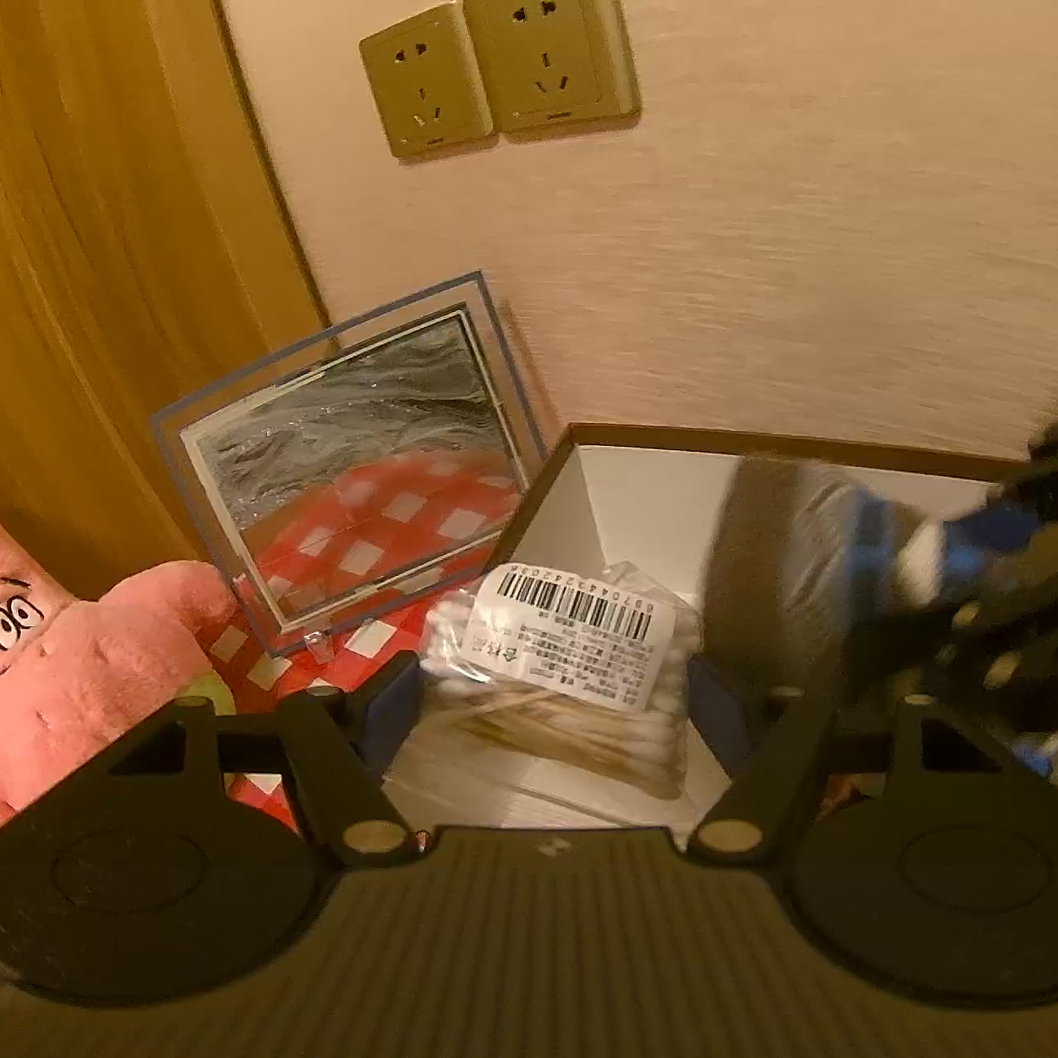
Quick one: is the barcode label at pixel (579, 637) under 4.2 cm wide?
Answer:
Yes.
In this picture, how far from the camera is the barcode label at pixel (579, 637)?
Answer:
13.6 cm.
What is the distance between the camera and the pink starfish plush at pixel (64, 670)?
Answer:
21.8 cm.
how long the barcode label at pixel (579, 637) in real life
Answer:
4.6 cm.
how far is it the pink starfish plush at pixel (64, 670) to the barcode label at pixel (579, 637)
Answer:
26.4 cm.
